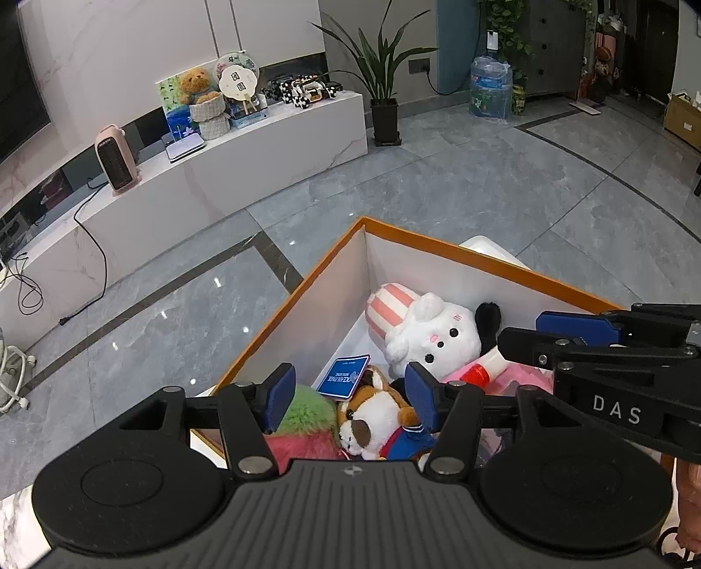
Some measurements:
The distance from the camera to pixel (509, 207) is 110 centimeters.
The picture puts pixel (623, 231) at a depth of 97 centimeters.
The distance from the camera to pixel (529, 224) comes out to 103 centimeters.
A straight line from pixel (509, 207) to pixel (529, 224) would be 11 centimeters long.
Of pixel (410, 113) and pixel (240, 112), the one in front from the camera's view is pixel (240, 112).
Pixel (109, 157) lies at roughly 80 centimeters from the camera.
